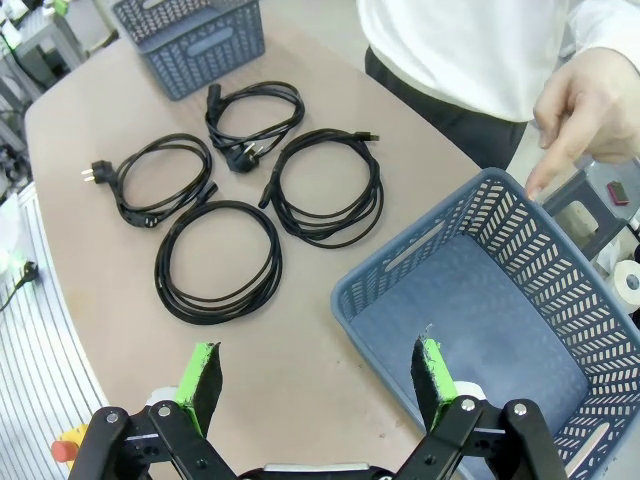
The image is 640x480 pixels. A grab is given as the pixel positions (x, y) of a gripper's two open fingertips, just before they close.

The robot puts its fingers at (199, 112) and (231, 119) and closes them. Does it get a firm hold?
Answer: Yes

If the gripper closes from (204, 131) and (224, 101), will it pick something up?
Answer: No

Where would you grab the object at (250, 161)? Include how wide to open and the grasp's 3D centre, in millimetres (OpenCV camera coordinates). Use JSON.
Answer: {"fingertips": [[204, 137], [225, 129]], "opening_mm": 35, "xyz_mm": [-161, -178, 524]}

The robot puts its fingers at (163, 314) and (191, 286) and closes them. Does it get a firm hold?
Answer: Yes

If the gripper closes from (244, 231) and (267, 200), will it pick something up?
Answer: No

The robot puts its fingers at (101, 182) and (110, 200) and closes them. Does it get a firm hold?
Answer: No

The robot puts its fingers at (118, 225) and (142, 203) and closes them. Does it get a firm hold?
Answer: Yes

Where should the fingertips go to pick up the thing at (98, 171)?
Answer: [[108, 215], [138, 190]]

